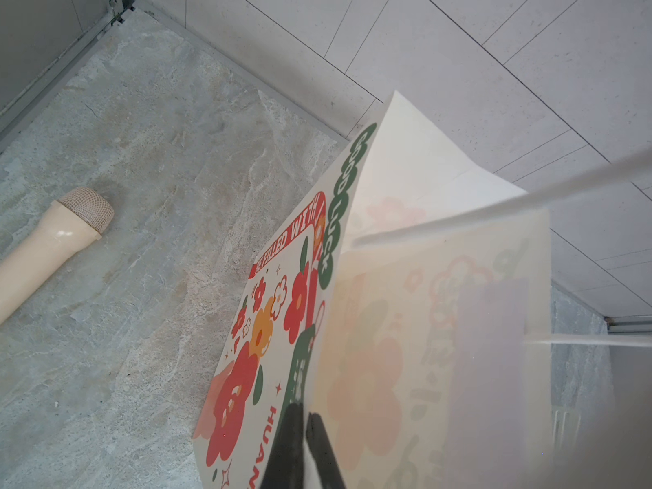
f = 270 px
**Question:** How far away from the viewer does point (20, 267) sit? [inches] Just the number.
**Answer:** 8.4

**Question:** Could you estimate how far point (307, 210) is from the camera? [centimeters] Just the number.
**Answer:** 17.7

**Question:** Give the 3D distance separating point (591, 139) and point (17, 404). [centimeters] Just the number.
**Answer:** 72.6

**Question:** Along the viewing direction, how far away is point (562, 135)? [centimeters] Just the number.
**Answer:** 43.1

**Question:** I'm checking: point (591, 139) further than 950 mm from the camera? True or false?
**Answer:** False

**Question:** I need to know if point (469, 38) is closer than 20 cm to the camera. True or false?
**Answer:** False

